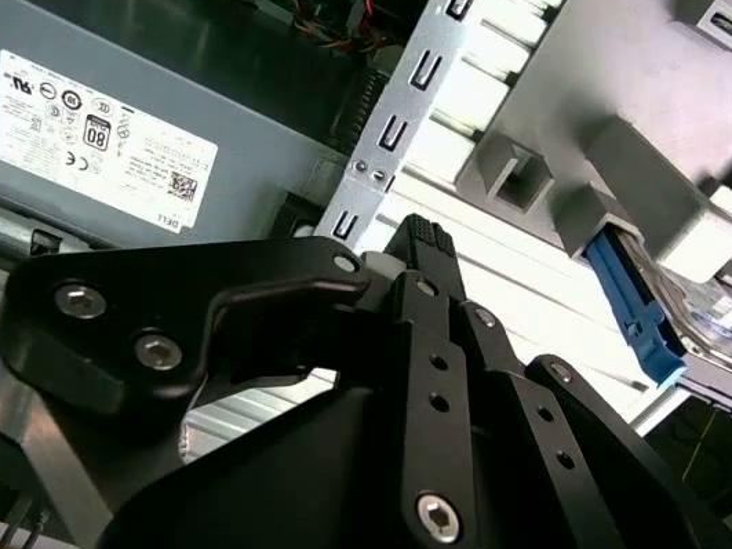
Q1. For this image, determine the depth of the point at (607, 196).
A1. 34.9 cm

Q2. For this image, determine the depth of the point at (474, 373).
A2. 10.9 cm

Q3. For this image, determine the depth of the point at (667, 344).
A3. 24.6 cm

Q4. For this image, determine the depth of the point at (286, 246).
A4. 11.1 cm

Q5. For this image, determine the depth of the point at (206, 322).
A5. 8.2 cm

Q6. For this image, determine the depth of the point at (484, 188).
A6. 36.4 cm

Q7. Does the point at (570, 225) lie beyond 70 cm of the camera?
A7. no

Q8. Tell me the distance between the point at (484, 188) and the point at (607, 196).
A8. 7.9 cm

